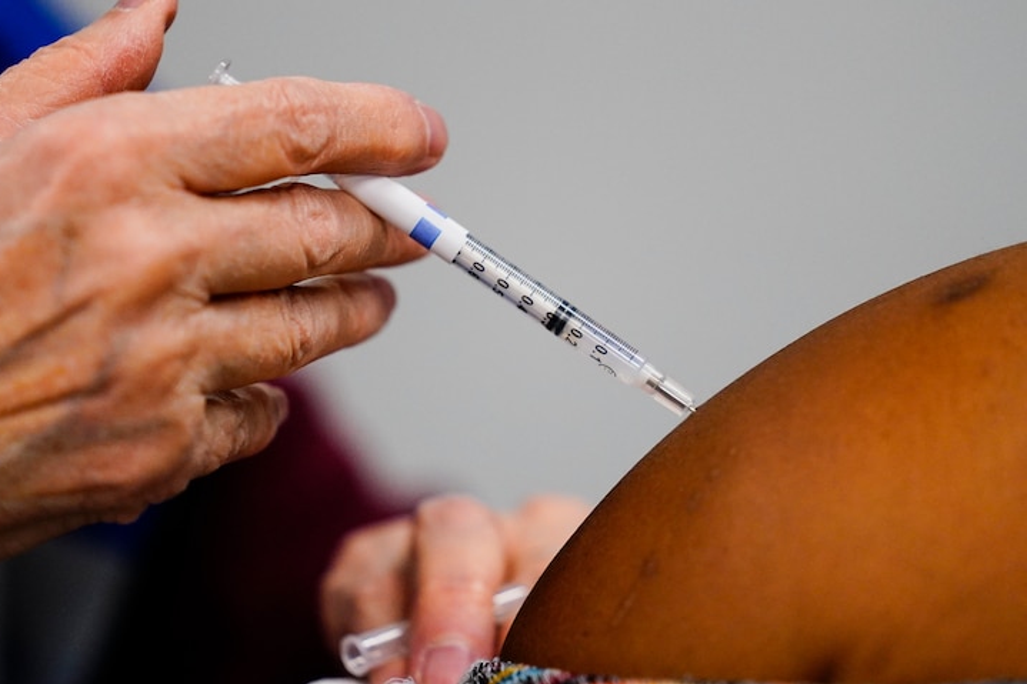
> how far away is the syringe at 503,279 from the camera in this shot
It's 0.293 m away.
